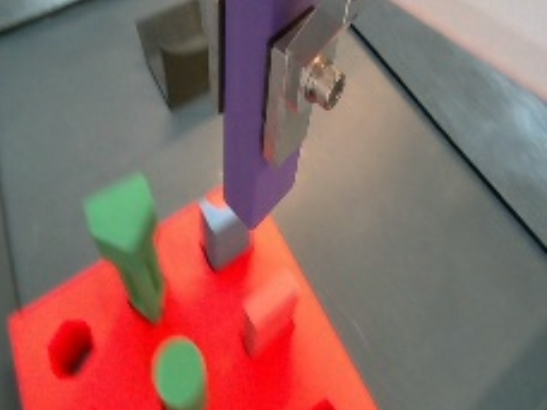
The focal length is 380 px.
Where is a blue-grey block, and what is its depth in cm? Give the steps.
Location: (226, 238)
Edge pixels: (222, 207), (229, 262)
Apparent size = √((229 − 222)² + (262 − 207)²) = 55 px
Physical size ≈ 4.8 cm
Depth = focal length × physical size / apparent size = 380 × 4.8 / 55 = 33.2 cm
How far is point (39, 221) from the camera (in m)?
0.407
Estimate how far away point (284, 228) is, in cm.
40.5
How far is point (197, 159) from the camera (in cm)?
44.5
